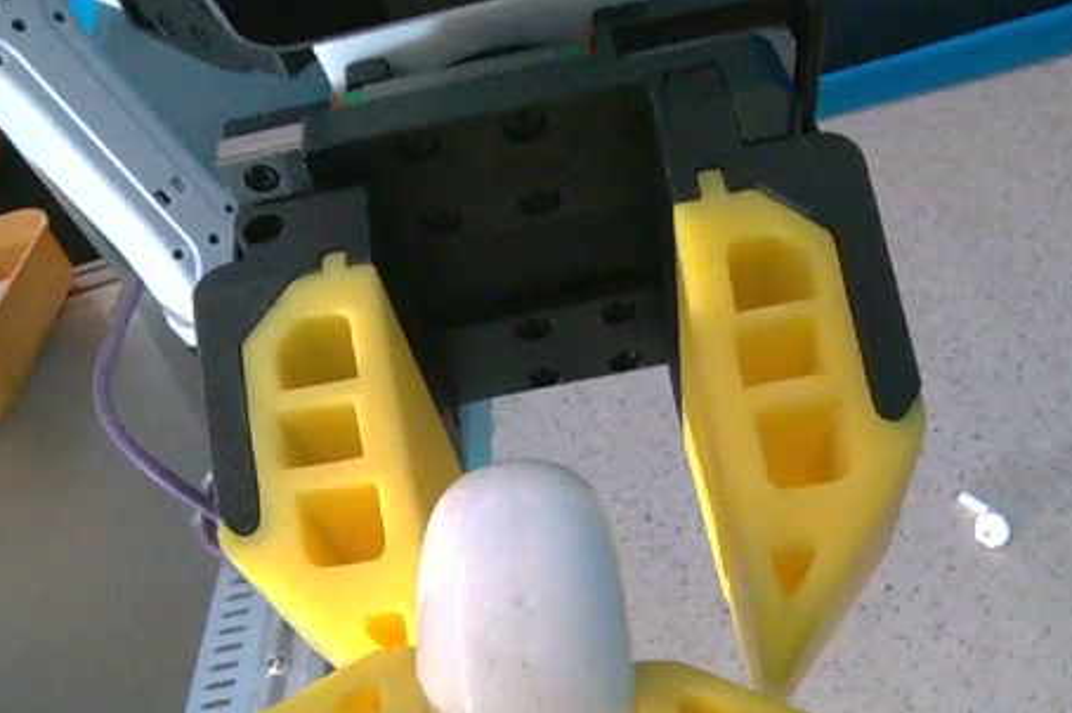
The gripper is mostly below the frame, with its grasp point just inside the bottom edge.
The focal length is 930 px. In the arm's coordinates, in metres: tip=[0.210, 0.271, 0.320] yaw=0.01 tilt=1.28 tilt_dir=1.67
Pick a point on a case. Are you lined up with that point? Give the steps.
Case: pixel (520, 643)
Going straight down, the gripper lands at: (539, 709)
Error right in the image: about 0.003 m
Error up in the image: about -0.004 m
Image right, in the arm's axes = (cos(yaw), sin(yaw)) = (cos(0.01), sin(0.01)) = (1.000, 0.010)
Image up, in the arm's axes = (-sin(yaw), cos(yaw)) = (-0.010, 1.000)
Move = error right * image right + error up * image up = 0.003 * (1.000, 0.010) + (-0.004) * (-0.010, 1.000) = (0.003, -0.004) m
Target = tip + move = (0.210, 0.271) + (0.003, -0.004) = (0.213, 0.267) m
Distance to move = sqrt(0.003^2 + (-0.004)^2) = 0.005 m
Lined up (within 0.02 m)? 0.005 < 0.02, so yes
